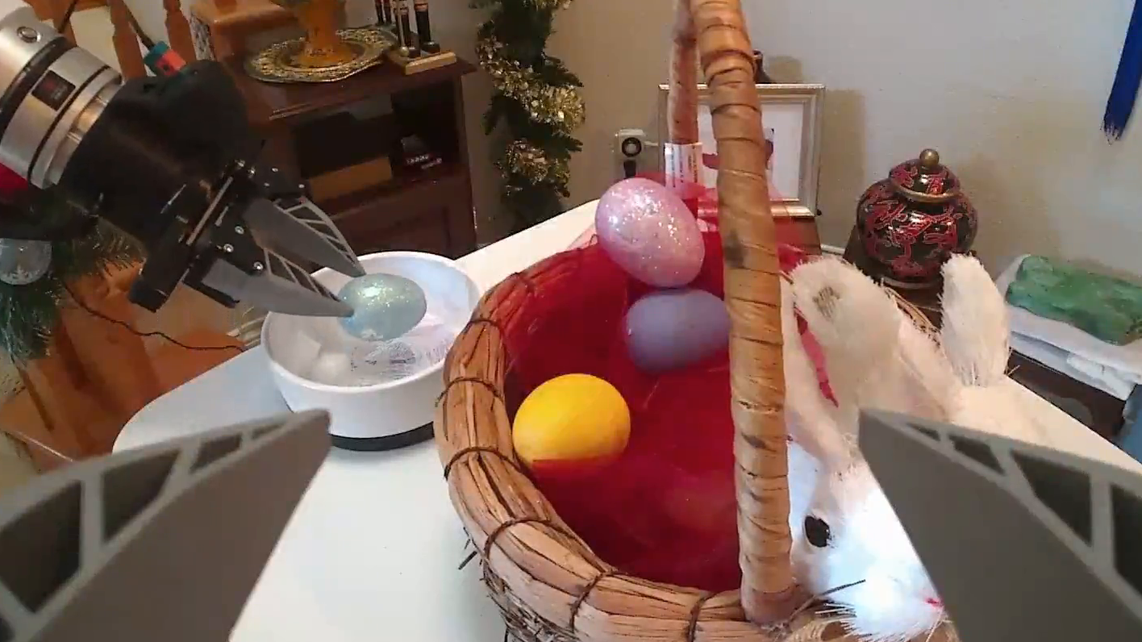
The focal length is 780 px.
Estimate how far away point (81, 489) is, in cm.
7.6
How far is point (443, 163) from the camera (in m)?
1.360
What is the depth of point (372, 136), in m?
1.332
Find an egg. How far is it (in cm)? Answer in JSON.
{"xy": [381, 302], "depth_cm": 46.4}
